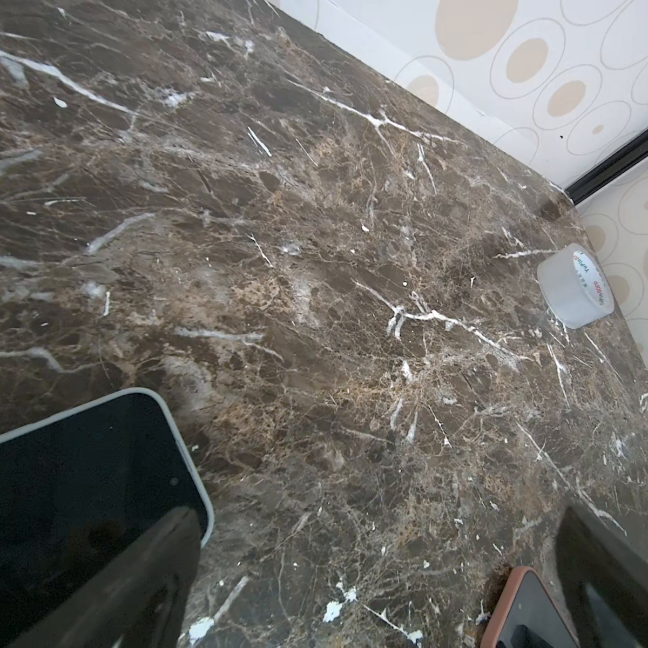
- Would the gripper have to move left or right to meet the dark slab?
- left
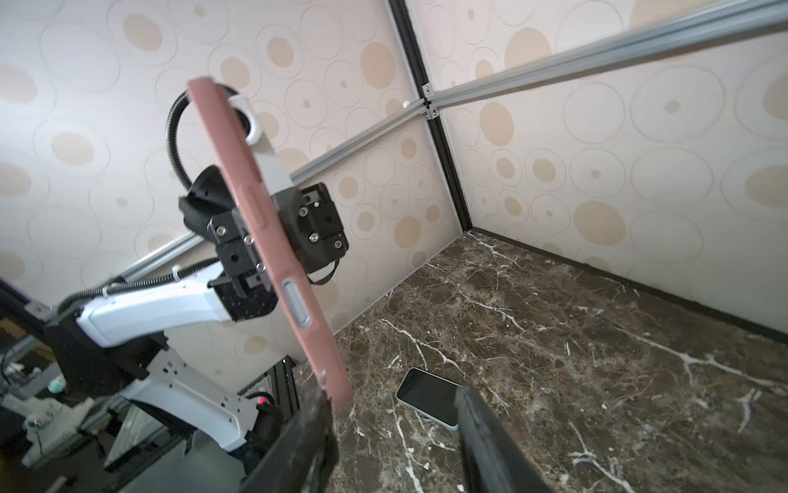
- Would the gripper have to move left or right to meet the pink phone case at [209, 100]?
- left
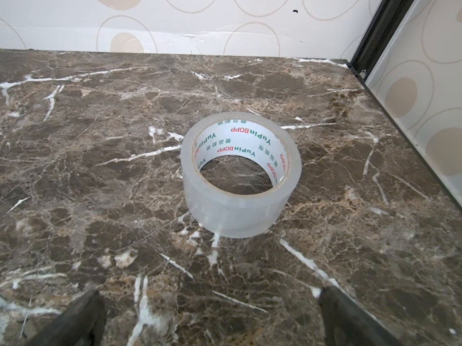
- Would the gripper have to move left or right to meet the tape roll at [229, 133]?
- right
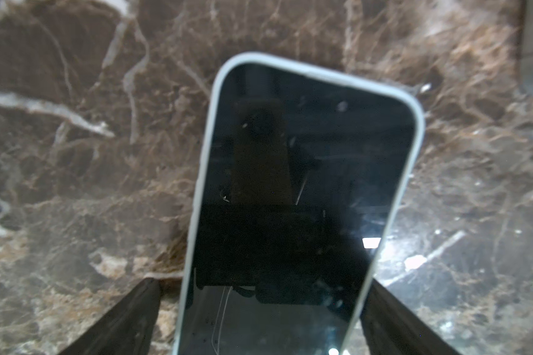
- Would the gripper have to move left or right to meet the phone at [313, 137]?
- right
